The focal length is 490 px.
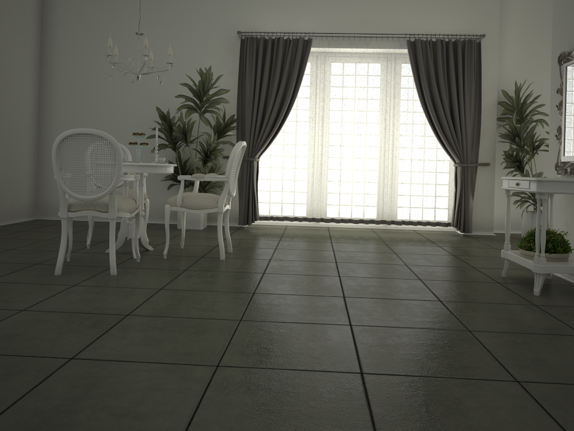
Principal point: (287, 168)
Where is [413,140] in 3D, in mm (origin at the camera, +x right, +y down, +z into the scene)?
(1710, -387, 6696)

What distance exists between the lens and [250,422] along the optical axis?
1586mm

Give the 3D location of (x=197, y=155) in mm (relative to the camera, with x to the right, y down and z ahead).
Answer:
(-1255, -189, 6944)

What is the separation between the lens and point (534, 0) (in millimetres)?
6979

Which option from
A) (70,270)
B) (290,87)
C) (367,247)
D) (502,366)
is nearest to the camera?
(502,366)

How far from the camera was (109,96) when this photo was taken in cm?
702

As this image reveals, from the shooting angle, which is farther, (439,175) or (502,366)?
(439,175)

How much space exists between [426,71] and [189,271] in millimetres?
4336

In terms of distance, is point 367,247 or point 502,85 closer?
point 367,247

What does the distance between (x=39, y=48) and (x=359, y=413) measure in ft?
23.1

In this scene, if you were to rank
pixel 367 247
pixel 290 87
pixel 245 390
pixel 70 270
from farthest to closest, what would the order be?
pixel 290 87 → pixel 367 247 → pixel 70 270 → pixel 245 390

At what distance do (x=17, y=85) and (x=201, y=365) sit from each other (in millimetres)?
5868

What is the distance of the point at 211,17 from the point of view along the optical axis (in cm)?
694

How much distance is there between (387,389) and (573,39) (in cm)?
342

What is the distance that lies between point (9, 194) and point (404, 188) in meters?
5.24

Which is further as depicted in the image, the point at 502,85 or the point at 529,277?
the point at 502,85

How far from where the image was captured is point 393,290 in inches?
134

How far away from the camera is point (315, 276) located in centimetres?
377

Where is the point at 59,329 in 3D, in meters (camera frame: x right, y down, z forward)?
(-1.11, 0.78, 2.42)

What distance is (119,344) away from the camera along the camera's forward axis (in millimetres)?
2242

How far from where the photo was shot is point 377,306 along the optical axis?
9.84 ft

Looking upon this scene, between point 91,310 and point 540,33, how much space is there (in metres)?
6.84

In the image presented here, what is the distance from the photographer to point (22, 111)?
667cm
